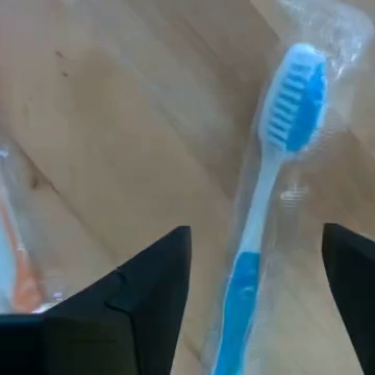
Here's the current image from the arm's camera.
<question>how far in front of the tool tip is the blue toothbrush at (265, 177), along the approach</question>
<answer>Looks like 0.9 centimetres.</answer>
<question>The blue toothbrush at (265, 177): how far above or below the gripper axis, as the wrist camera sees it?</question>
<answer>Go 1.9 centimetres up.</answer>
